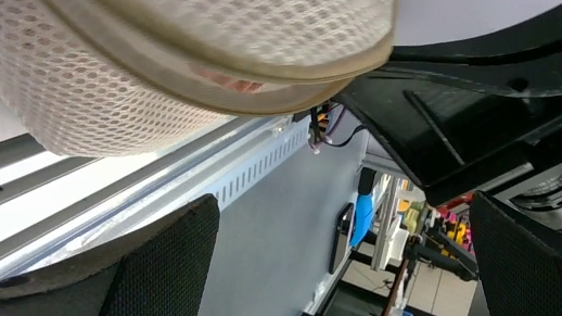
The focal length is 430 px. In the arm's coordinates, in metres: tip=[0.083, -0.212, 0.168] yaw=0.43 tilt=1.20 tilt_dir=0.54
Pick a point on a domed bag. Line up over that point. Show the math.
Domed bag: pixel (161, 8)
Where the gripper would land: (102, 122)
Gap right in the picture ≈ -0.018 m (measured in the arm's xy plane; from this camera angle, the point appears right of the landing spot)
Gap up in the picture ≈ 0.073 m
Picture right, in the arm's axes = (cos(yaw), sin(yaw)) = (cos(0.43), sin(0.43)) = (0.909, 0.417)
Picture up, in the arm's axes = (-sin(yaw), cos(yaw)) = (-0.417, 0.909)
Move = gap right × picture right + gap up × picture up = -0.018 × (0.909, 0.417) + 0.073 × (-0.417, 0.909) = (-0.047, 0.059) m
Target = tip + move = (0.083, -0.212) + (-0.047, 0.059) = (0.036, -0.153) m
Distance to move = √((-0.047)² + 0.059²) = 0.075 m
Already lined up (within 0.02 m)? 0.075 ≥ 0.02, so no
